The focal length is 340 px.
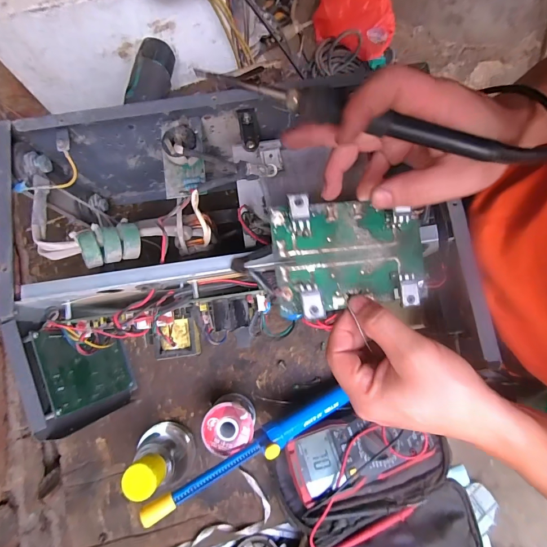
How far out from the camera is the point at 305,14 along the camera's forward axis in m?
1.469

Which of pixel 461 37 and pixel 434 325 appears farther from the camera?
pixel 461 37

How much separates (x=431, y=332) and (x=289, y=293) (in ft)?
0.665

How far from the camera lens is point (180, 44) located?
55.2 cm

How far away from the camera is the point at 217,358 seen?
49.2 cm

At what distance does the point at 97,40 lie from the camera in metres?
0.521

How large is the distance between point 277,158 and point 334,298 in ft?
0.623

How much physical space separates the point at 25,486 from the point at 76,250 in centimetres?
49.5

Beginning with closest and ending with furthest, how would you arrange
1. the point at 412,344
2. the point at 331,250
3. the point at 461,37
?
the point at 412,344, the point at 331,250, the point at 461,37

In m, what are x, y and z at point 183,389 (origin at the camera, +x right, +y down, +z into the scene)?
(-0.130, 0.167, 0.483)

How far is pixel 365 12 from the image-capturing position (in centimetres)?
124.8

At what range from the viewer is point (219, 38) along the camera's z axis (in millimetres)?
557

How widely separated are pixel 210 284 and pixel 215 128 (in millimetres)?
190

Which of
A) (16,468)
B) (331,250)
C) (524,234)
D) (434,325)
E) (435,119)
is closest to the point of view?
(435,119)

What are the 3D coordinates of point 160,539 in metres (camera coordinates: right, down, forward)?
(-0.151, 0.357, 0.448)

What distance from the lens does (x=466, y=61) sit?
4.555 ft

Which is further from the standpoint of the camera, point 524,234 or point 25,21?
point 25,21

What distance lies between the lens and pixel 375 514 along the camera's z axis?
434mm

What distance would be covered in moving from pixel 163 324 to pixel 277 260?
14.7 centimetres

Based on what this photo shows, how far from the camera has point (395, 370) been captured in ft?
0.757

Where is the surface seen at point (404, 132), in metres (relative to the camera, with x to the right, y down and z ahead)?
(0.081, -0.087, 0.208)

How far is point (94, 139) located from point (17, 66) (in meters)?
0.304

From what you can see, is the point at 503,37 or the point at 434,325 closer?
the point at 434,325
